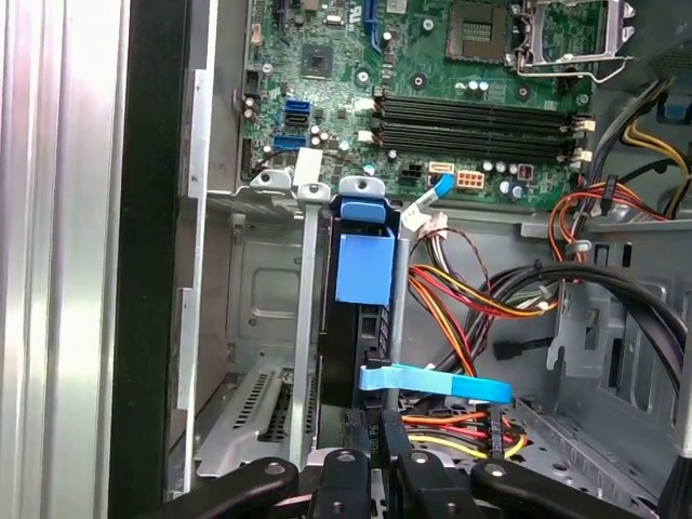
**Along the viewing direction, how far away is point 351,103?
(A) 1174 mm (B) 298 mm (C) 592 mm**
(B) 298 mm

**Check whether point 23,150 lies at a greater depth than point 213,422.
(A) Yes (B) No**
(A) Yes

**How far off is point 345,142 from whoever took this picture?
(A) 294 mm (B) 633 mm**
(A) 294 mm

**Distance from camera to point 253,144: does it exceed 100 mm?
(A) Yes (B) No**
(A) Yes

